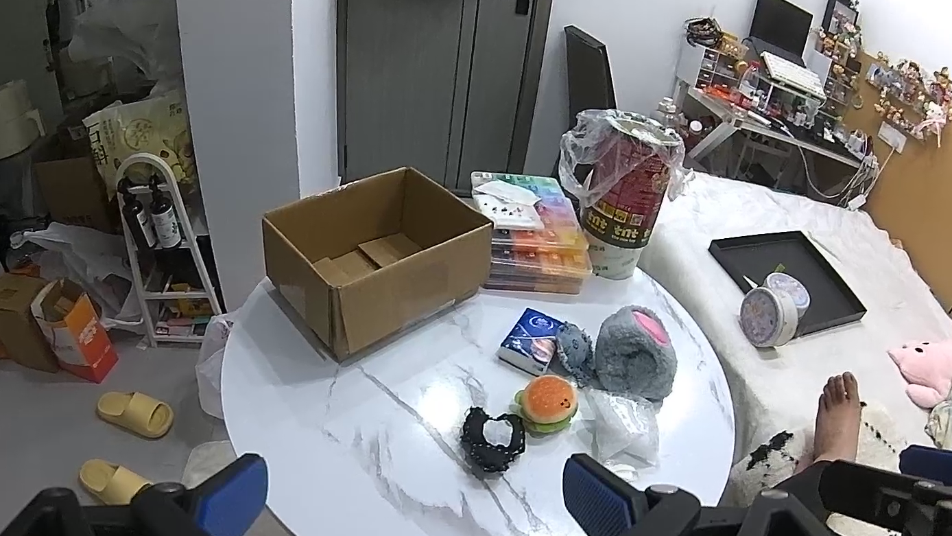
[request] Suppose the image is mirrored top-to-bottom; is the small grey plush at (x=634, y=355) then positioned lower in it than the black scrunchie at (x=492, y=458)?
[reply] Yes
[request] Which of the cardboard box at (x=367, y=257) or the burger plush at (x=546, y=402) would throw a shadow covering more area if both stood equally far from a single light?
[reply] The cardboard box
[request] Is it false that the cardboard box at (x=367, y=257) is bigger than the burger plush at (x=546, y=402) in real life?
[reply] No
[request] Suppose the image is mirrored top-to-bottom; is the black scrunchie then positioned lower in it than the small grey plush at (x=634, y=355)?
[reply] No
